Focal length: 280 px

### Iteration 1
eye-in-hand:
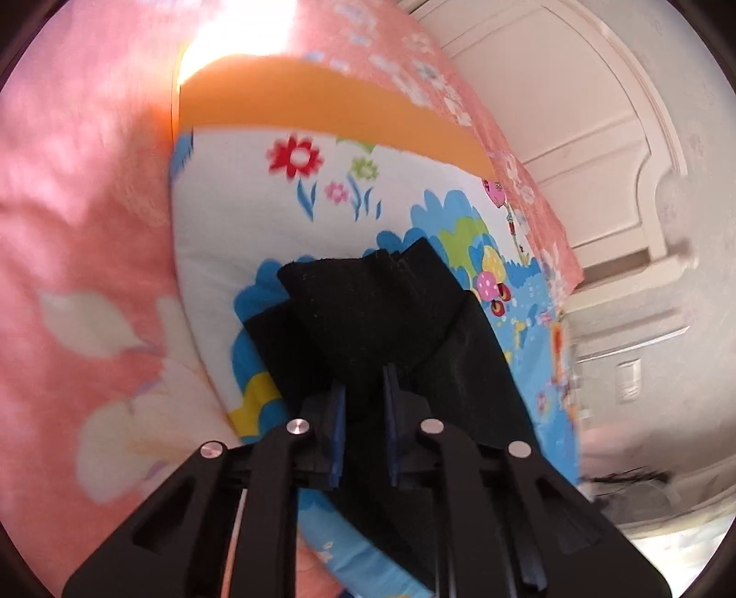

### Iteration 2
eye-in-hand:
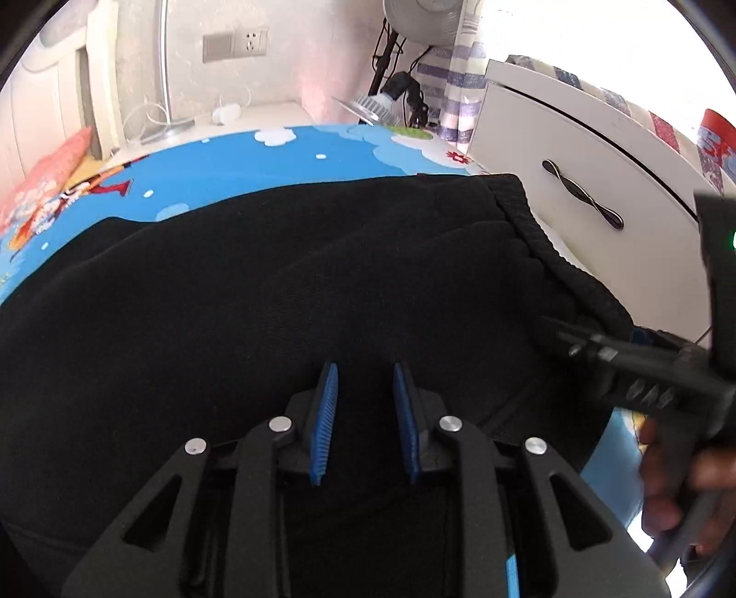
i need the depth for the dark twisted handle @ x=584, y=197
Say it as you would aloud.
nine inches
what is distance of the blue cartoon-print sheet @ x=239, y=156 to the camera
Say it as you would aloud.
twelve inches
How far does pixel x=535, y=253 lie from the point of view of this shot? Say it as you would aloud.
seven inches
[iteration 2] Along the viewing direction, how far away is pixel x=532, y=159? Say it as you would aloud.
eleven inches
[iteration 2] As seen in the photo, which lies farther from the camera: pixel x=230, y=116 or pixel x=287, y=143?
pixel x=230, y=116
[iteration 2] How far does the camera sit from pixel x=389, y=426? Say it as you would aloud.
four inches
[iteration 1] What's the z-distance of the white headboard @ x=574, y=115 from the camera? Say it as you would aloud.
twenty-three inches
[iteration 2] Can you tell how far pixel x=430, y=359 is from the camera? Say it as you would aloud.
five inches
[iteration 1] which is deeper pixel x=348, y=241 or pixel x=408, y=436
pixel x=348, y=241
